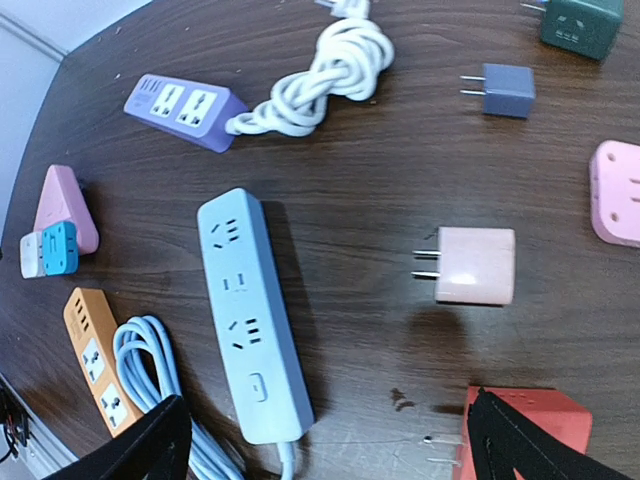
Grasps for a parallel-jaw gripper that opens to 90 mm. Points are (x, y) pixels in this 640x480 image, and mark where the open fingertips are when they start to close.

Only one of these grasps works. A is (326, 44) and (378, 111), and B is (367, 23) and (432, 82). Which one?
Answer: A

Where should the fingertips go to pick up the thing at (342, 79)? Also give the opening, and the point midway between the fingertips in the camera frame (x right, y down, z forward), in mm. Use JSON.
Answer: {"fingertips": [[300, 64], [342, 126]], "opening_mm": 78, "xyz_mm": [-4, -111, 242]}

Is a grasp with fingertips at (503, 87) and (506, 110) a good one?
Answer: No

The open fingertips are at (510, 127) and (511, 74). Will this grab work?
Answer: Yes

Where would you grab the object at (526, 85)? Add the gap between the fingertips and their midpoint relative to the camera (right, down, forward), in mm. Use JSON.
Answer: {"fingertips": [[504, 63], [504, 139]], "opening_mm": 67, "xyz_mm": [126, -97, 200]}

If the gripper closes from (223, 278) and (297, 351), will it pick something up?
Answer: No

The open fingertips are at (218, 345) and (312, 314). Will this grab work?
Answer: Yes

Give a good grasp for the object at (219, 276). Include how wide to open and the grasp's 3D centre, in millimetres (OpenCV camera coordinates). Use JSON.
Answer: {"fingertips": [[213, 329], [309, 293]], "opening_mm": 83, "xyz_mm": [-47, 52, 230]}

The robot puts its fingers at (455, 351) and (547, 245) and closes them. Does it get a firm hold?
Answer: No

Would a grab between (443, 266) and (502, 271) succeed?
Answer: No

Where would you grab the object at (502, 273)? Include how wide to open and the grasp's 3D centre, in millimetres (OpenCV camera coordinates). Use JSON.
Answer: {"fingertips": [[420, 265], [524, 272]], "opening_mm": 64, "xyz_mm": [88, 18, 188]}

